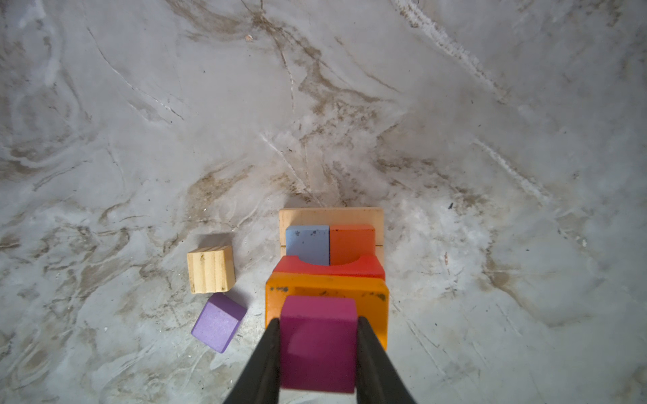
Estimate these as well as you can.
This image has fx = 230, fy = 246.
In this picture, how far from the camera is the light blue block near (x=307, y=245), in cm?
I'd say 15 cm.

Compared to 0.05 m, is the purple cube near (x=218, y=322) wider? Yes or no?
No.

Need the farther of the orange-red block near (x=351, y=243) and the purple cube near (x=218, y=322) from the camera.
The purple cube is the more distant one.

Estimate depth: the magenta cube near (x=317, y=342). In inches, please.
That's 3 in.

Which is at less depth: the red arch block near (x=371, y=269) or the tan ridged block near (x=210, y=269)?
The red arch block.

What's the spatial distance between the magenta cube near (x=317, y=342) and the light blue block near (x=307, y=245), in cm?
It comes to 7 cm.

